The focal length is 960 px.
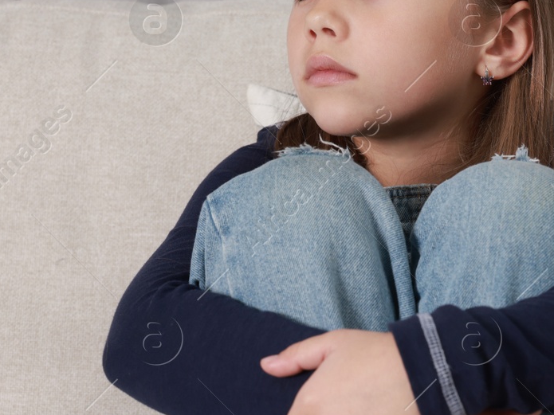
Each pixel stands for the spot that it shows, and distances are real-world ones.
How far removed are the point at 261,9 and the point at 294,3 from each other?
0.41 feet

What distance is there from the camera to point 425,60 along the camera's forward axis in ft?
2.83

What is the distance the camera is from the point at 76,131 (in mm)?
1069

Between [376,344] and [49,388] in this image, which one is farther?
[49,388]

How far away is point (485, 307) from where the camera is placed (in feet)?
2.02

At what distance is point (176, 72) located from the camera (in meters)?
1.08

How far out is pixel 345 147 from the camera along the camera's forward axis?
976mm

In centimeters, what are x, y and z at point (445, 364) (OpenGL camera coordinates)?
(10, -10, -59)

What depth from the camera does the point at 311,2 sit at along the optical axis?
0.89 meters

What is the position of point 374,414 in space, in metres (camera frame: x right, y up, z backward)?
(0.06, -0.13, -0.61)

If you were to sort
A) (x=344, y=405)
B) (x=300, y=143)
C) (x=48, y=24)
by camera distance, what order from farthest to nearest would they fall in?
(x=48, y=24)
(x=300, y=143)
(x=344, y=405)

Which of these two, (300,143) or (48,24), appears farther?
(48,24)

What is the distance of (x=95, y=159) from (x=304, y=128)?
0.81 feet

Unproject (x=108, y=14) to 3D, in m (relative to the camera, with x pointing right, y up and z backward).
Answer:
(-0.20, 0.23, -1.13)

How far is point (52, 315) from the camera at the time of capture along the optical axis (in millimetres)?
1035

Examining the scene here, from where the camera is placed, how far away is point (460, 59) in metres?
0.90

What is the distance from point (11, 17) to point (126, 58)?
0.16 metres

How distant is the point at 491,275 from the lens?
0.64 meters

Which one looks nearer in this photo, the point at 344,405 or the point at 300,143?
the point at 344,405

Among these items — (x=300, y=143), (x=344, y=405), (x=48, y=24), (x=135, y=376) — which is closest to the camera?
(x=344, y=405)

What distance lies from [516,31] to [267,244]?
403 millimetres

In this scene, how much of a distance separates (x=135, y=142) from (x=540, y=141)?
0.44 meters

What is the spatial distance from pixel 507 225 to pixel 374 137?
1.05ft
